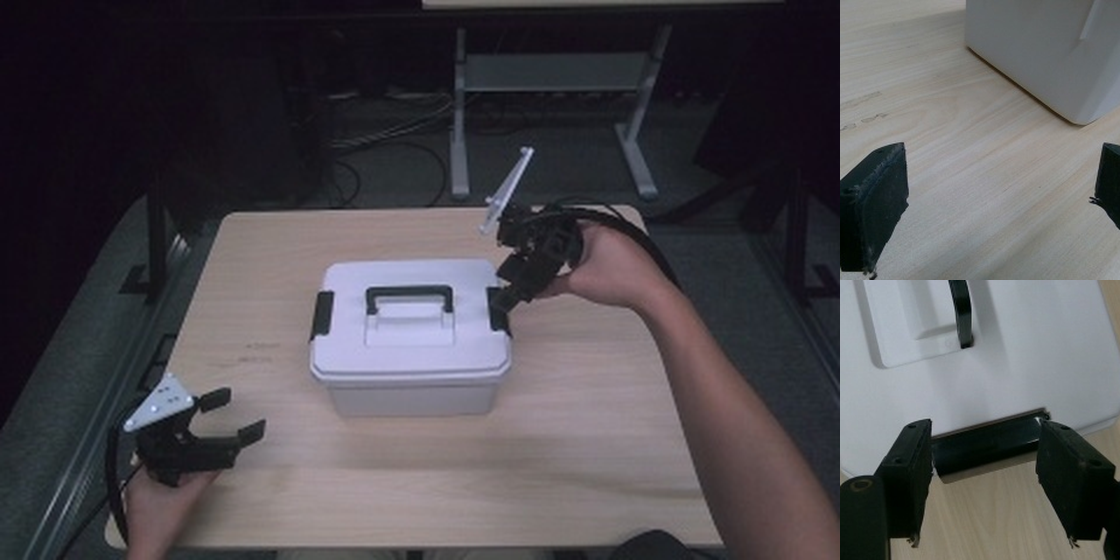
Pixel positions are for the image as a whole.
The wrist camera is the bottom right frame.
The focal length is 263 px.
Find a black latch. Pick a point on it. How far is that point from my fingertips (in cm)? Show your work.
Where the fingertips would meet: at (980, 435), depth: about 11.2 cm
Black latch: at (987, 448), depth: about 14.7 cm
Forward = object depth - fingertip depth = 14.7 - 11.2 = 3.5 cm
Right of the fingertips: about 0.7 cm
Down from the fingertips: about 0.9 cm
Straight-line distance = sqrt(forward^2 + right^2 + down^2) = sqrt(3.5^2 + 0.7^2 + 0.9^2) = 3.7 cm
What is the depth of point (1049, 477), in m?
0.090
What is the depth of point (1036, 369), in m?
0.150
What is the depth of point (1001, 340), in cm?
15.1
